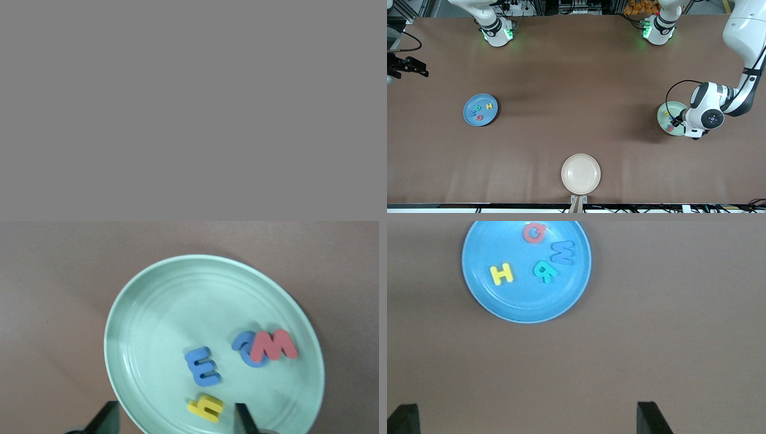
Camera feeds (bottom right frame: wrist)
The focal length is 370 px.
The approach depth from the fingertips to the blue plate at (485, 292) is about 426 millimetres.
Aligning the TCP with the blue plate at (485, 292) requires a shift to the left.
